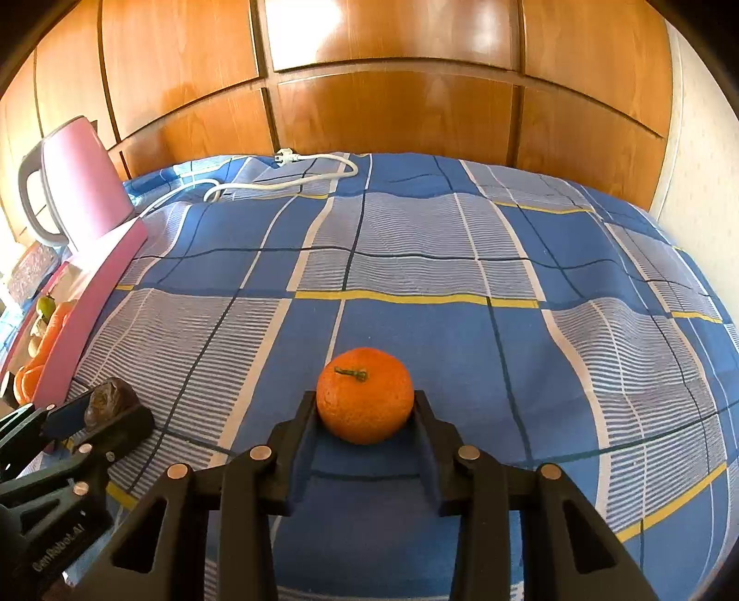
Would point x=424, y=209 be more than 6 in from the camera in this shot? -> yes
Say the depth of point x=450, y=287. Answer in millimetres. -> The depth is 176 mm.
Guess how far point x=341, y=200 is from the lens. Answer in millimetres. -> The camera is 268 mm from point x=341, y=200.
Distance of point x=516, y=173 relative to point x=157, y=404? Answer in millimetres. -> Just about 474 mm.
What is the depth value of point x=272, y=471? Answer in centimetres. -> That's 7.0 cm.
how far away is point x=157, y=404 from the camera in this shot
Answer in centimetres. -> Looks like 12.4 cm.
